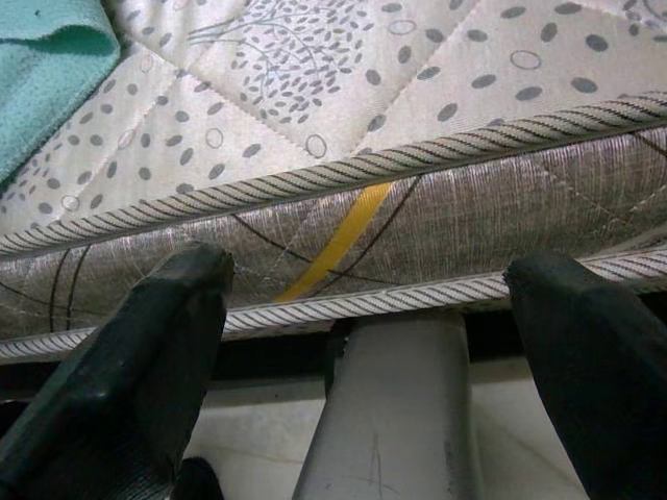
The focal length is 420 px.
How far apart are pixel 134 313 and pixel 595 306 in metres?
0.074

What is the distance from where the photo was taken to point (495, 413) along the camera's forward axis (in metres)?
0.515

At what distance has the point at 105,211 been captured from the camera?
192mm

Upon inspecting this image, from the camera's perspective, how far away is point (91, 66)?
21.5cm

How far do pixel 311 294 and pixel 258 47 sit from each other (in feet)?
0.391

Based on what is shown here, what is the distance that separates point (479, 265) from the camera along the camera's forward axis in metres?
0.182

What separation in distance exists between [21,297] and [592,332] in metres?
0.254

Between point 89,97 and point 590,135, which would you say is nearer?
point 590,135

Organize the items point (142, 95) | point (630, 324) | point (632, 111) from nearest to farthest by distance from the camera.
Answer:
point (630, 324) → point (632, 111) → point (142, 95)

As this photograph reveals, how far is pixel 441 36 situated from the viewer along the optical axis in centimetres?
16.8

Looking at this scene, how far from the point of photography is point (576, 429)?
7.4cm

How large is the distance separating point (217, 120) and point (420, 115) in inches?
3.58

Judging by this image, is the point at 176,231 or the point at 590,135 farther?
the point at 176,231

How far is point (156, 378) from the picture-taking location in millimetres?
62

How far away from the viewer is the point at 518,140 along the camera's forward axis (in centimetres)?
14.4

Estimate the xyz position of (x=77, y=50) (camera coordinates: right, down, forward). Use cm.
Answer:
(-13.2, -10.1, 21.5)

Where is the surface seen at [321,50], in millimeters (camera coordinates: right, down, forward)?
(-5, -87, 185)

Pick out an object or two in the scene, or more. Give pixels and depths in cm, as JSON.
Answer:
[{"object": "grey bed leg", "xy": [391, 417], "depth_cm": 16.3}]
